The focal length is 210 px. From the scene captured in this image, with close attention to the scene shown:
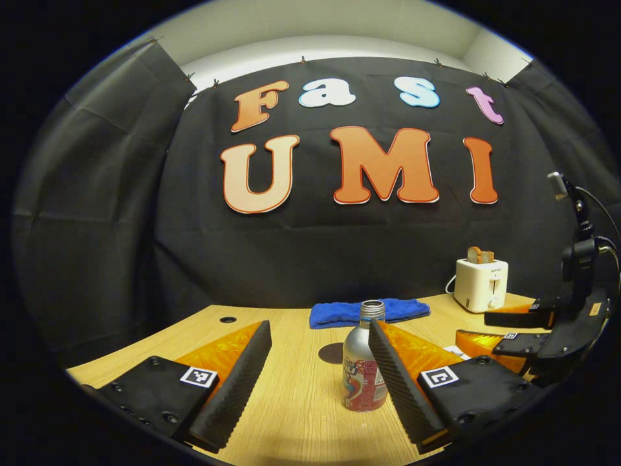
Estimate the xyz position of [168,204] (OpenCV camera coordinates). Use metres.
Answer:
(-0.667, -0.153, 0.800)

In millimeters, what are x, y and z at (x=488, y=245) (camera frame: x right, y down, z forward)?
(789, 59, 669)

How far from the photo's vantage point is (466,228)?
67.6 centimetres

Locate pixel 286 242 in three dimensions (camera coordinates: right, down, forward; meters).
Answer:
(-0.083, 0.037, 0.724)

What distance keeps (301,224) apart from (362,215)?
0.713 ft

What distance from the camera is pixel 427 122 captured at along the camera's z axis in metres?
0.658

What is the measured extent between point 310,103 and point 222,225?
2.236 feet

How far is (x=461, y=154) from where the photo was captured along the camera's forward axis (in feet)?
2.109

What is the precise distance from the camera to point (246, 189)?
0.741m

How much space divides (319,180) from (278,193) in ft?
0.508

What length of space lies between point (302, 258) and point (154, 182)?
2.853 feet

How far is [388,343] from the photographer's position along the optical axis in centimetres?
10.1

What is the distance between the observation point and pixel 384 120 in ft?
2.259

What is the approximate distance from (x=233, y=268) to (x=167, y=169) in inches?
26.10

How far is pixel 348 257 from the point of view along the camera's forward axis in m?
0.722

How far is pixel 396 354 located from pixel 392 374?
0.046 ft

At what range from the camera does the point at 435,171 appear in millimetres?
666

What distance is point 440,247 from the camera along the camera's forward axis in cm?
68.8
